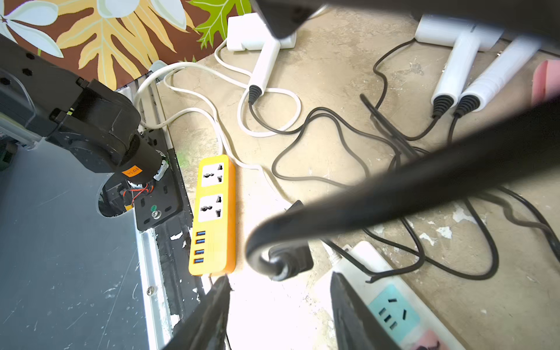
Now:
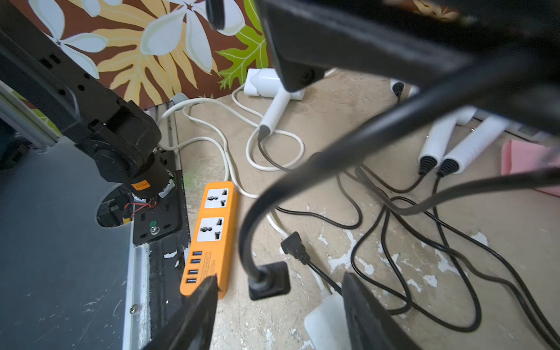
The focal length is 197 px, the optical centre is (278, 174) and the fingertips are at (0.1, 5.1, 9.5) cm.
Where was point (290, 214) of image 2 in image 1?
[292, 181]
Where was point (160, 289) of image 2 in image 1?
[172, 270]
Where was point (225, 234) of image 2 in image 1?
[226, 211]
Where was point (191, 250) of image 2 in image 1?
[194, 231]
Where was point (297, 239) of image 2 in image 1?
[300, 208]
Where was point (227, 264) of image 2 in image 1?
[232, 240]
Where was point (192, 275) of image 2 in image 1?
[199, 255]
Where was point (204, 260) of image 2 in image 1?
[209, 240]
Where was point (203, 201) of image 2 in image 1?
[199, 180]
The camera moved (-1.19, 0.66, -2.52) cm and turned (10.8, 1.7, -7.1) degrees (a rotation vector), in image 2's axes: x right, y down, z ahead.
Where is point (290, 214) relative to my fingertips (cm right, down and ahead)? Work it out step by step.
Match in image 1: (292, 181)
Lens distortion: small
With the camera's turn undone = (292, 181) rotated by (-10.8, -1.7, 7.1) degrees = (283, 220)
Parallax in x = 283 − 290 = -7 px, too small to triangulate
Estimated depth ≈ 32.0 cm
Right of the camera ≈ 2.0 cm
Down from the camera ≈ 6.1 cm
From the fingertips = (right, down, depth) − fingertips = (2.0, 6.1, 32.0) − (0.1, 5.1, 9.5) = (1.9, 1.0, 22.5) cm
Would closing now pinch that exact spot? no
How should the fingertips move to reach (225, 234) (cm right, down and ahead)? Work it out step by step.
Match in image 1: (226, 211)
Lens distortion: small
With the camera's turn undone = (226, 211) rotated by (-10.8, -1.7, 7.1) degrees = (210, 244)
Parallax in x = 210 − 225 = -15 px
Pixels from centre = 210 − 278 = -68 px
Depth = (focal length × move right − pixels from centre × move ahead) ÷ parallax = (197 × (-1.19) − (-68) × (-2.52)) ÷ (-15) = (-234.43 − 171.36) ÷ (-15) = -405.79 ÷ (-15) = 27.1 cm
Right of the camera ≈ -7.4 cm
Down from the camera ≈ 7.7 cm
From the fingertips = (right, down, depth) − fingertips = (-7.4, 7.7, 27.1) − (0.1, 5.1, 9.5) = (-7.5, 2.6, 17.6) cm
Would closing now pinch that exact spot? no
